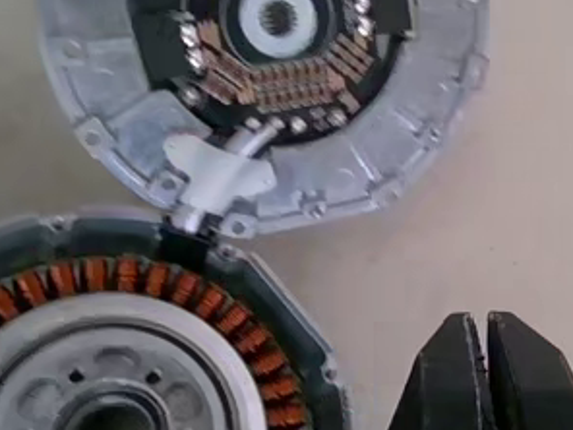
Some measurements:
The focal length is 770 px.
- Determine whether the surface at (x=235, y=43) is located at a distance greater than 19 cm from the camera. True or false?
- False
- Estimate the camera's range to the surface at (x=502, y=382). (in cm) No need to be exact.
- 8 cm
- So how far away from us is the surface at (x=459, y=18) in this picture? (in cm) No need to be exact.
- 15 cm
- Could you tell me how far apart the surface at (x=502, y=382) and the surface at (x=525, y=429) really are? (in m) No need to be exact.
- 0.01 m
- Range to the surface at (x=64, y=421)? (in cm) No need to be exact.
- 14 cm
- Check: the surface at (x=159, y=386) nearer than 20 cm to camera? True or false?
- True
